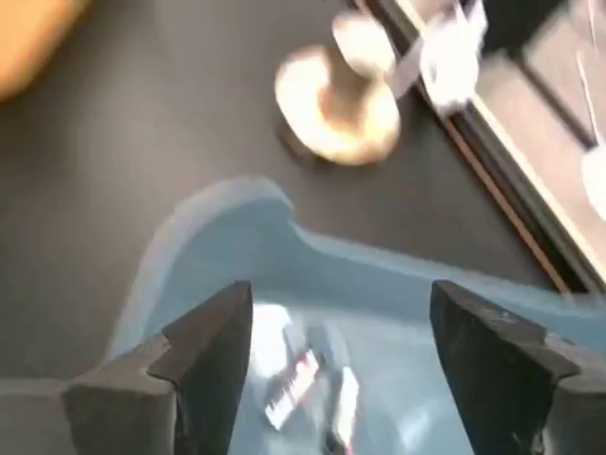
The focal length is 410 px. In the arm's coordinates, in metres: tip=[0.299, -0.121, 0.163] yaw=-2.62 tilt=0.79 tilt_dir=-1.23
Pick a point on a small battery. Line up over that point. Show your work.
Small battery: at (302, 378)
Where the gripper would land: (264, 364)
Gap right in the image ≈ 0.026 m
Gap up in the image ≈ -0.008 m
Image right, in the arm's axes = (cos(yaw), sin(yaw)) = (cos(-2.62), sin(-2.62)) = (-0.867, -0.498)
Image up, in the arm's axes = (-sin(yaw), cos(yaw)) = (0.498, -0.867)
Move = gap right * image right + gap up * image up = 0.026 * (-0.867, -0.498) + (-0.008) * (0.498, -0.867) = (-0.027, -0.006) m
Target = tip + move = (0.299, -0.121) + (-0.027, -0.006) = (0.272, -0.127) m
Distance to move = sqrt((-0.027)^2 + (-0.006)^2) = 0.028 m
Lined up already (within 0.02 m)? 0.028 >= 0.02, so no
